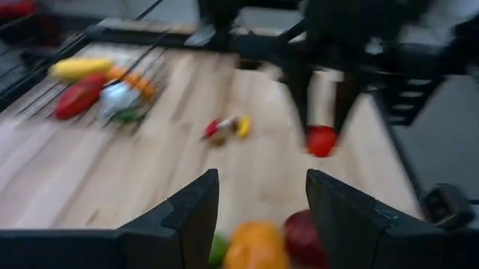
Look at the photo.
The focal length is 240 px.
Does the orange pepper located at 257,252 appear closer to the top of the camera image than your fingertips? No.
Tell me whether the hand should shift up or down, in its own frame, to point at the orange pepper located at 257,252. It's down in the gripper's frame.
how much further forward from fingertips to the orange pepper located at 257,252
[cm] Looks like 8.7 cm.
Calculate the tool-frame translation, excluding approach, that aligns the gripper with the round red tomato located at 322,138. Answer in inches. Go 2.6 in right and 1.0 in down.
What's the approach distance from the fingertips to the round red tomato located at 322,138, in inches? Still 4.8 in.
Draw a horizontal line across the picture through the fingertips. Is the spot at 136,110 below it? No.
